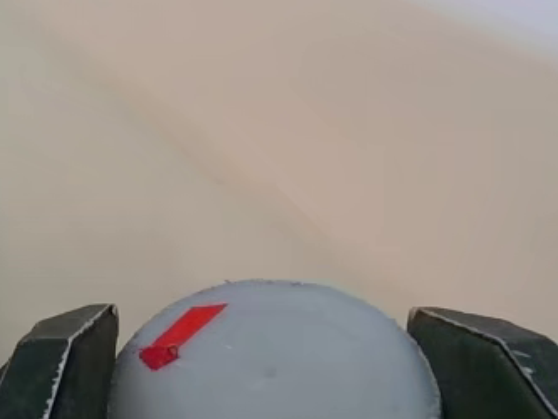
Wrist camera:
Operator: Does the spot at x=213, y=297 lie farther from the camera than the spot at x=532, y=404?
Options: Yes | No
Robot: Yes
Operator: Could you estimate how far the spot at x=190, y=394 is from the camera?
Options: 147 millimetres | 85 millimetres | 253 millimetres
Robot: 85 millimetres
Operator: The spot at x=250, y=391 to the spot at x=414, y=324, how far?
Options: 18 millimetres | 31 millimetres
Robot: 31 millimetres
